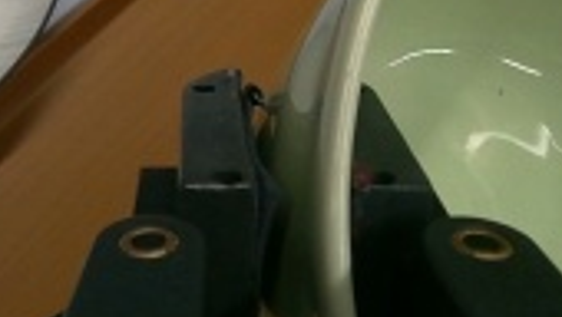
* **the spot at pixel (368, 242) camera depth (millimeters):** 79
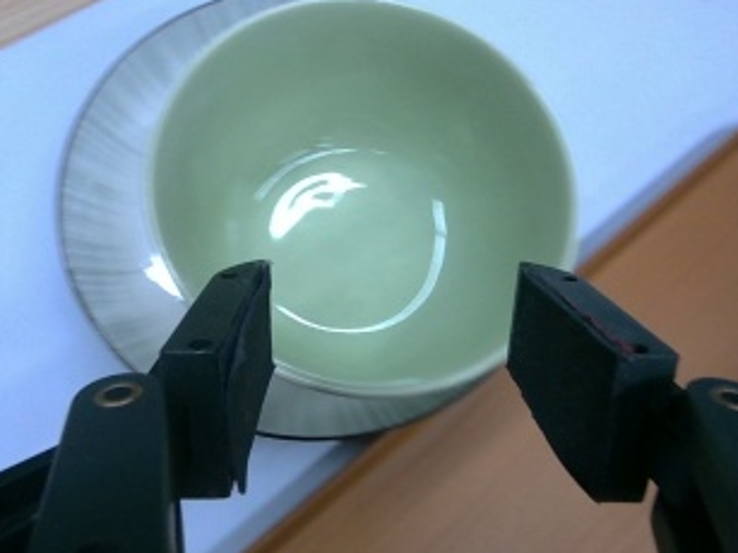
* **the spot at pixel (433, 227) camera depth (millimeters):** 214
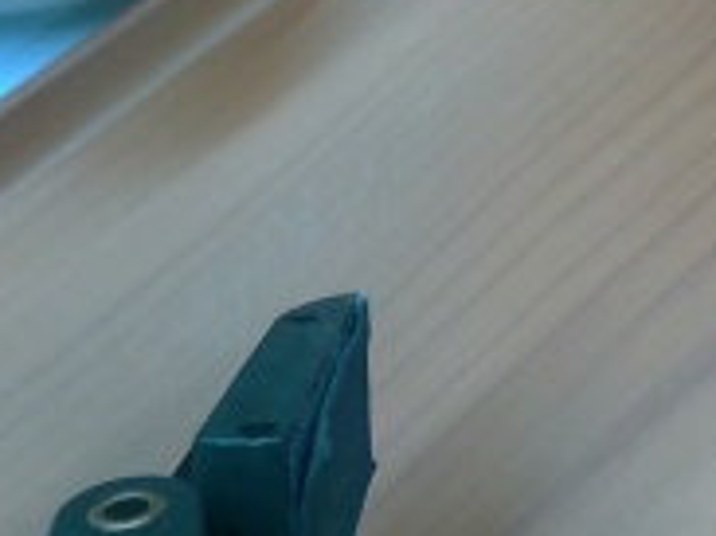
* **the spot at pixel (264, 393) camera depth (millimeters):** 82
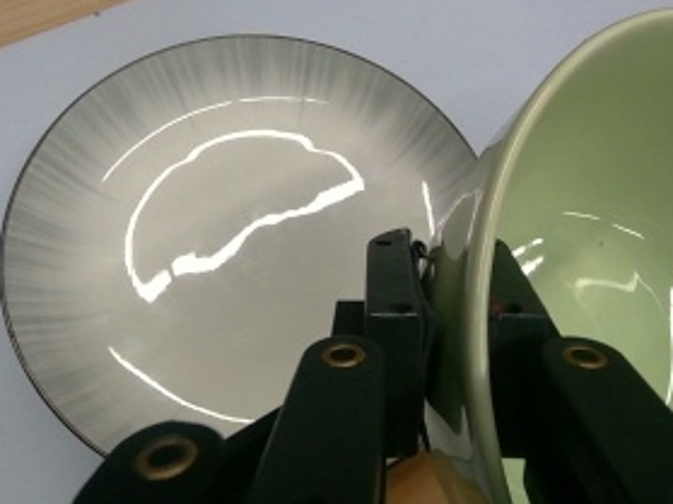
* **the spot at pixel (213, 42) camera depth (millimeters):** 221
